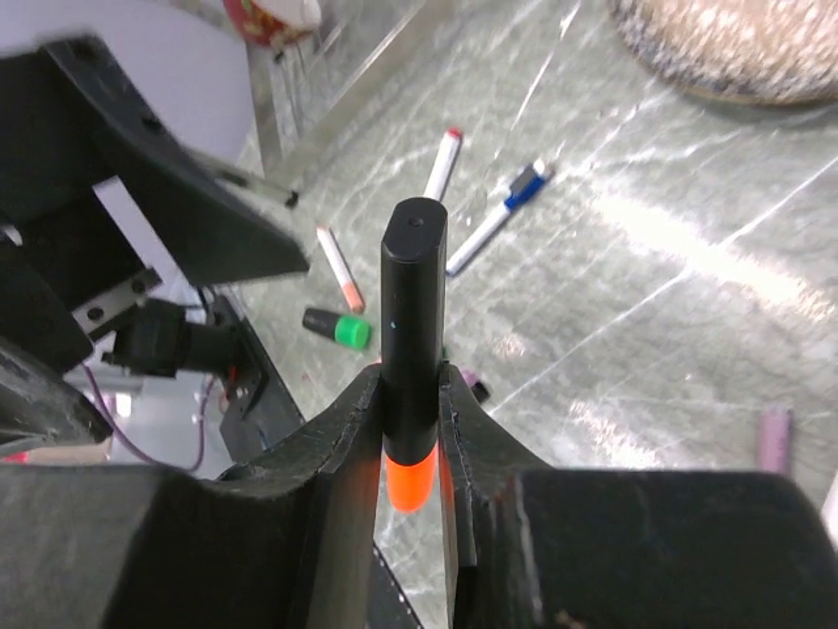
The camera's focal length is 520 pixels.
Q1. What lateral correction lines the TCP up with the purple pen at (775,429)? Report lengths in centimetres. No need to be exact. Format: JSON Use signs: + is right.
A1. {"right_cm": 17}

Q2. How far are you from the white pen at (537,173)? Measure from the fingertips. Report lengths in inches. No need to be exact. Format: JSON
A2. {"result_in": 10}

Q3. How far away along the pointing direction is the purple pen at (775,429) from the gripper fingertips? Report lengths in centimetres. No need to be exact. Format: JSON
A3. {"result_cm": 3}

